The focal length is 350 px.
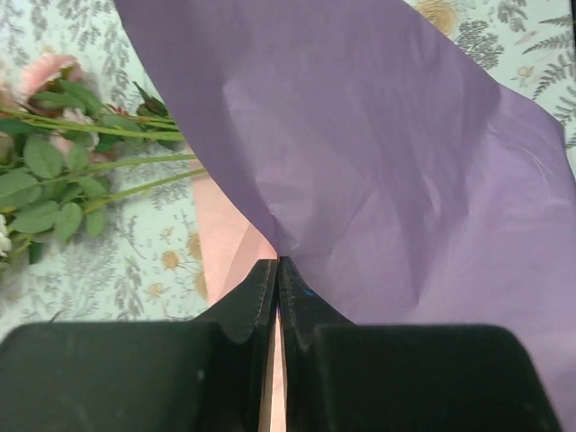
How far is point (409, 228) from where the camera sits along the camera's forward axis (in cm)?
18.3

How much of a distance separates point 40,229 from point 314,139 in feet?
1.170

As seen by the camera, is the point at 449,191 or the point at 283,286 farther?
the point at 449,191

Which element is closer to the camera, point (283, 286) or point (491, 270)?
point (283, 286)

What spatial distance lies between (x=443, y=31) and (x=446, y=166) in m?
0.178

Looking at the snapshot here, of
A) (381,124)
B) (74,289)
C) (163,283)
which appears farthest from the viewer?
(74,289)

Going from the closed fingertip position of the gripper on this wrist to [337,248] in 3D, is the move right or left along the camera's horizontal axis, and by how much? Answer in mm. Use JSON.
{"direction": "right", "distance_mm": 27}

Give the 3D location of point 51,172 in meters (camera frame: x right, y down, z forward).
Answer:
(-0.240, -0.049, 0.366)

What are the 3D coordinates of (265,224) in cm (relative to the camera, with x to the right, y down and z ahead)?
(-0.6, 0.2, 13.7)

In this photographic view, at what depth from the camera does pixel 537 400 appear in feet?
0.098

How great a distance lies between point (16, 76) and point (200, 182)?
300 millimetres

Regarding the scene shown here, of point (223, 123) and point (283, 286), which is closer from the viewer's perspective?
point (283, 286)

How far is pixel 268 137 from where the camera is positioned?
0.455 ft

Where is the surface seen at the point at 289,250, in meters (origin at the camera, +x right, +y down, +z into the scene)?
(0.003, 0.013, 0.143)

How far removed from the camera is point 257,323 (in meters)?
0.077

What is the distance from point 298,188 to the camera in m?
0.146

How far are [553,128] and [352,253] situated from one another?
0.640ft

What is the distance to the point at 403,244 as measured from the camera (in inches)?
7.08

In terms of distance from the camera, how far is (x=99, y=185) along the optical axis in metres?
0.379

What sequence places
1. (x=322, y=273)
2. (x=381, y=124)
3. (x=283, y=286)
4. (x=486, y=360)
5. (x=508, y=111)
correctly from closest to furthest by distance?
(x=486, y=360)
(x=283, y=286)
(x=322, y=273)
(x=381, y=124)
(x=508, y=111)

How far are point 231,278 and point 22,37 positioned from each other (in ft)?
1.360

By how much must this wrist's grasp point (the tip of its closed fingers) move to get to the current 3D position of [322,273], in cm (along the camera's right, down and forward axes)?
(2.0, 0.5, 0.5)

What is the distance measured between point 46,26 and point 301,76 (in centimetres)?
45.2

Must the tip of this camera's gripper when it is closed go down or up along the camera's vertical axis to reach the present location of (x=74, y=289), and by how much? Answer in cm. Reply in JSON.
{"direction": "down", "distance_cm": 6.4}

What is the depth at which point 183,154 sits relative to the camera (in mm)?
376

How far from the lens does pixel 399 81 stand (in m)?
0.195

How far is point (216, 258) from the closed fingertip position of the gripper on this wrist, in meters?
0.227
